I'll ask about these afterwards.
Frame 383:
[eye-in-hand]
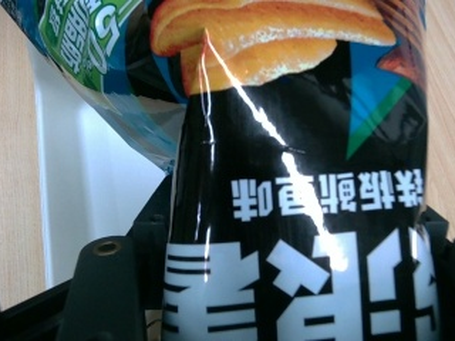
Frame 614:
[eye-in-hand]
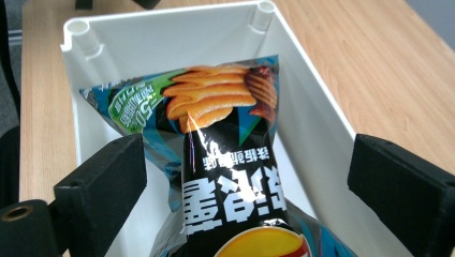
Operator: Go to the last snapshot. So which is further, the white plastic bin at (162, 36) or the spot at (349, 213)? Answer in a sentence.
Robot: The farther one is the white plastic bin at (162, 36).
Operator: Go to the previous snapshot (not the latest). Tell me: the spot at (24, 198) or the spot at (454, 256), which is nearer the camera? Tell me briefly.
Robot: Looks like the spot at (454, 256).
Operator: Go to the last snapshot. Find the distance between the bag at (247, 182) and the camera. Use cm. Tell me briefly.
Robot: 11.0 cm.
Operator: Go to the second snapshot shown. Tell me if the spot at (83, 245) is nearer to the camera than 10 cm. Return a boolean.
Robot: True
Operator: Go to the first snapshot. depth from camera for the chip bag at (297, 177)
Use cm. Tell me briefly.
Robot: Depth: 5.7 cm.
